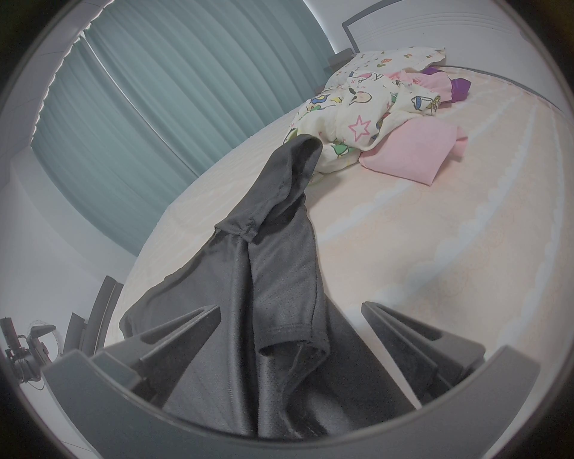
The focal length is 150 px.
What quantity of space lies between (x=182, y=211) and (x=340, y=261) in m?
0.69

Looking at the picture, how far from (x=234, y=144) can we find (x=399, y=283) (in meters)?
1.52

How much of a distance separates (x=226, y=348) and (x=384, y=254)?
15.7 centimetres

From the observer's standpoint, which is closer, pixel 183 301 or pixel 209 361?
pixel 209 361

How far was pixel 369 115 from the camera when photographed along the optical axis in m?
0.13

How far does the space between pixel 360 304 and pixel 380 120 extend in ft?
0.59

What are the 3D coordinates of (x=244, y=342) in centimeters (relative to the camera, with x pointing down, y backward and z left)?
(9.3, -10.9, 3.5)

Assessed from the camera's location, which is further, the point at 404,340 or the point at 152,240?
the point at 152,240

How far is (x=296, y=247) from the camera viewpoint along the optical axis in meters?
0.14

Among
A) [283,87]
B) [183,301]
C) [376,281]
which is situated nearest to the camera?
[376,281]

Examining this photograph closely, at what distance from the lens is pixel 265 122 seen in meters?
1.20

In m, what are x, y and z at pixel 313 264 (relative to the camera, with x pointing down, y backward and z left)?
(0.029, -0.125, -0.022)

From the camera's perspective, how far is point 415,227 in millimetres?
102

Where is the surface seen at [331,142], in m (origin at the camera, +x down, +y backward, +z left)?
(-0.105, -0.167, -0.054)

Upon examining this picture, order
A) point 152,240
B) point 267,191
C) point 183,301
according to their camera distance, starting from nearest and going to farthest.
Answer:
point 267,191 < point 183,301 < point 152,240

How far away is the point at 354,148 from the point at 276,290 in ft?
0.59

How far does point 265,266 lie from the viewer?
0.486 feet

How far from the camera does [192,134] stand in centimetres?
109.2

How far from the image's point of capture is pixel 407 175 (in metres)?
0.13

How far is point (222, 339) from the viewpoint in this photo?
0.12m

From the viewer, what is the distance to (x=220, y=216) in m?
0.30

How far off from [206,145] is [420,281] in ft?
5.20

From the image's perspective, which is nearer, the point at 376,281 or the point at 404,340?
the point at 404,340
